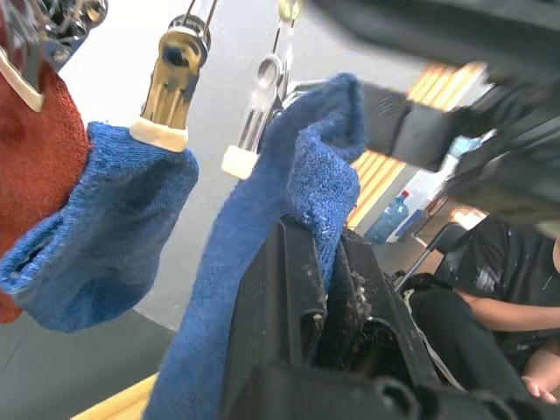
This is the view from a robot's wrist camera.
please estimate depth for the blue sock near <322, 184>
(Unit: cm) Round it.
8cm.

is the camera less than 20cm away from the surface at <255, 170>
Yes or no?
Yes.

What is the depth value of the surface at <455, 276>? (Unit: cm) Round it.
94cm.

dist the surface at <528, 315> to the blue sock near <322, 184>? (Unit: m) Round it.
1.08m.

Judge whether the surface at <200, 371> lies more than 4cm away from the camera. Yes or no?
Yes.

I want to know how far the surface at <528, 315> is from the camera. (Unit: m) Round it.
0.89m.

